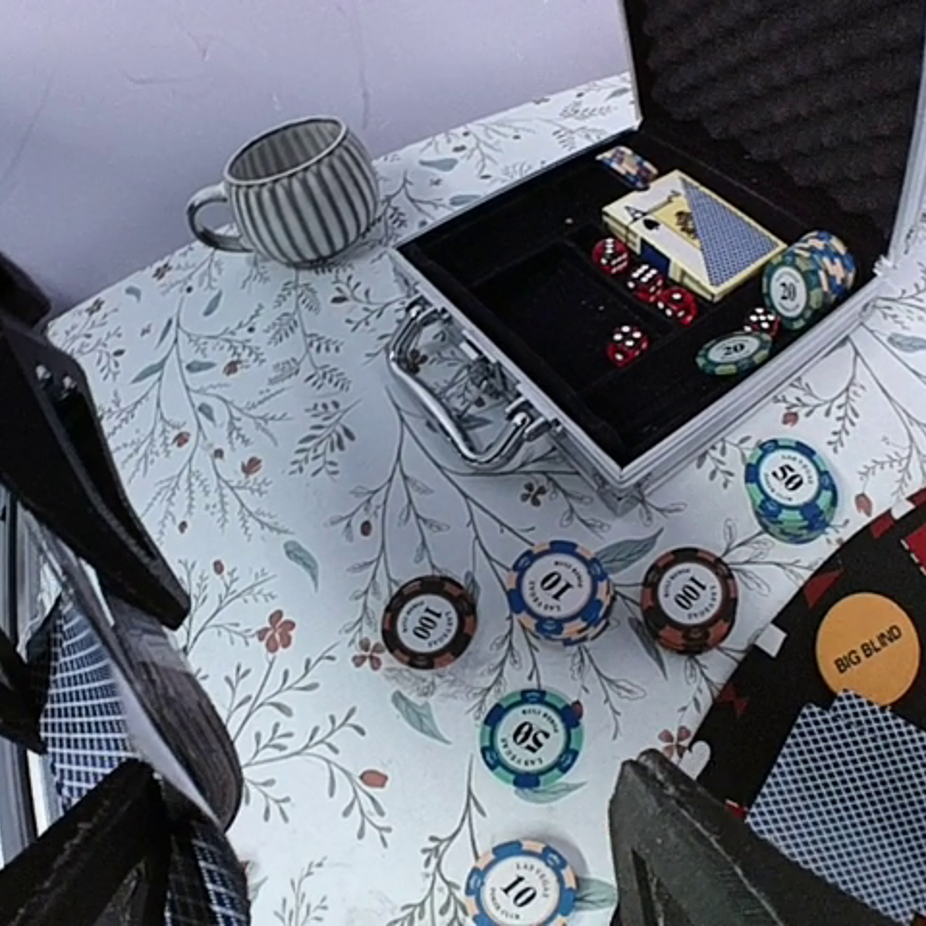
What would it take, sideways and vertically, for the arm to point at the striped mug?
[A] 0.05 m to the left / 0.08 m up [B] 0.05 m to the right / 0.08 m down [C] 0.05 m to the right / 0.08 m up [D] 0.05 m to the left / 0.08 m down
[A]
